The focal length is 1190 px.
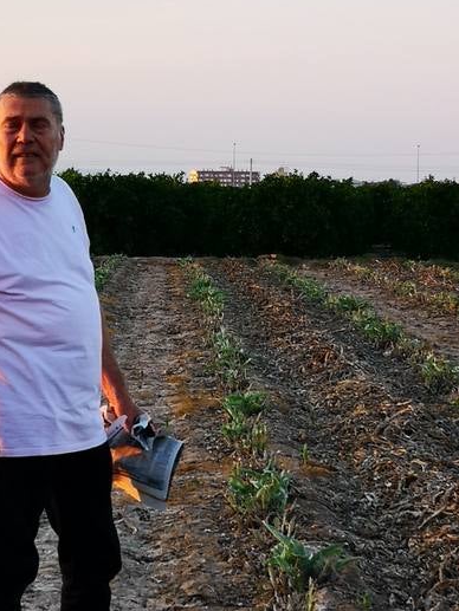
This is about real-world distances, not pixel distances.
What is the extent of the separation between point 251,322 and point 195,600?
10441 mm

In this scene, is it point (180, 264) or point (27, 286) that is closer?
point (27, 286)

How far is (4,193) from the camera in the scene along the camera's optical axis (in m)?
3.57

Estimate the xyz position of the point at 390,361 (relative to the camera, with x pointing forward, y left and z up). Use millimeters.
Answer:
(12281, -1665, -573)

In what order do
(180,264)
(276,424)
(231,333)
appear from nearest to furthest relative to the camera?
1. (276,424)
2. (231,333)
3. (180,264)

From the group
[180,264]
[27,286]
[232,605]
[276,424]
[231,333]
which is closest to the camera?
[27,286]

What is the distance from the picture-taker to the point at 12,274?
3515mm

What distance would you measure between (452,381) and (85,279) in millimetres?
7280

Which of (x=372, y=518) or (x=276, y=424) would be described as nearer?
(x=372, y=518)

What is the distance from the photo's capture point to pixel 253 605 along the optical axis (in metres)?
5.05

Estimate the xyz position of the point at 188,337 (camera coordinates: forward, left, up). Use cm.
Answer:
(1375, 47, -37)

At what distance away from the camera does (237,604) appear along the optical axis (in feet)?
16.7

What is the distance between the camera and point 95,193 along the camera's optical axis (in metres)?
30.8

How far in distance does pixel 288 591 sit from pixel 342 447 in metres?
3.35

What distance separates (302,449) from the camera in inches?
303

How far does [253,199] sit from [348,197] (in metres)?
2.42

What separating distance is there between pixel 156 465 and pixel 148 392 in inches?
251

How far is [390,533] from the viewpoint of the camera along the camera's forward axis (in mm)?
6267

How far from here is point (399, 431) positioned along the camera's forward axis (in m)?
8.30

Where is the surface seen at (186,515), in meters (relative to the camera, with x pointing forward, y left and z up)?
(6.56, 0.24, -1.16)

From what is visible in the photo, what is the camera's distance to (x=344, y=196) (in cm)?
3066

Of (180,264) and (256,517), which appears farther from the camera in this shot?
(180,264)

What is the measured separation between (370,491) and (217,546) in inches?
57.8
